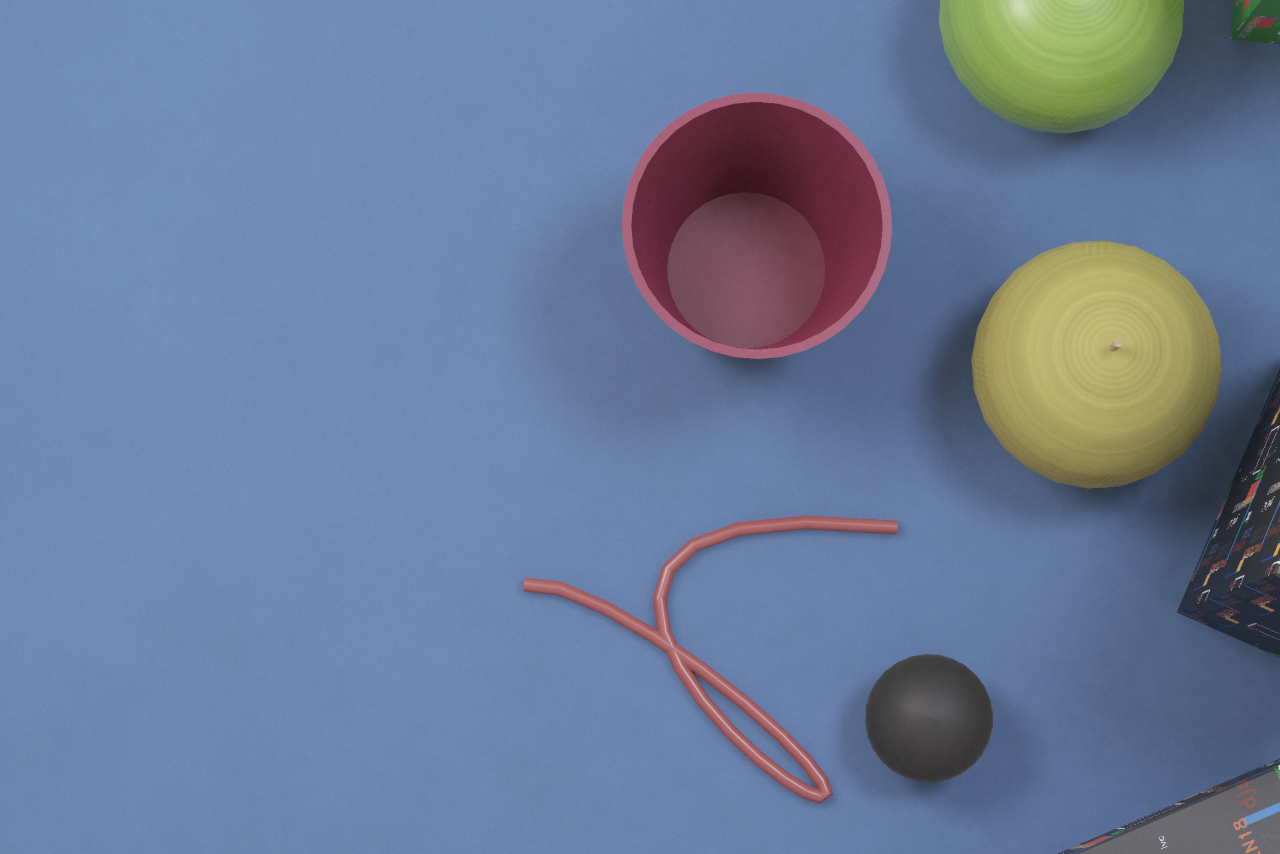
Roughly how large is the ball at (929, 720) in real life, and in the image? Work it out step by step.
Real size ≈ 4.2 cm
Endpoints: (929, 654), (929, 781)
Size in pixels = 781 - 654 = 127 px
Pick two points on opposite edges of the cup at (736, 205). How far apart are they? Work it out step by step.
Real size ≈ 8.6 cm
Endpoints: (662, 131), (851, 320)
Size in pixels = sqrt((851 - 662)^2 + (320 - 131)^2) = 267 px
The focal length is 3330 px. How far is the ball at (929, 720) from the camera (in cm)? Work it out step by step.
Depth = focal length * real size / size in pixels = 3330 * 4.2 / 127 = 110.1 cm
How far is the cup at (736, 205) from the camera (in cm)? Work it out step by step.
Depth = focal length * real size / size in pixels = 3330 * 8.6 / 267 = 107.3 cm
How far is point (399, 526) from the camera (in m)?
1.142
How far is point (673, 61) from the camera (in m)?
1.163
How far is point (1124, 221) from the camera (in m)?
1.157
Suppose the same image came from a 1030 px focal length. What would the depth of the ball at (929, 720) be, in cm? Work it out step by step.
Depth = focal length * real size / size in pixels = 1030 * 4.2 / 127 = 34.1 cm
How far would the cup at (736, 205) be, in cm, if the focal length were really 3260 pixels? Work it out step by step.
Depth = focal length * real size / size in pixels = 3260 * 8.6 / 267 = 105.0 cm
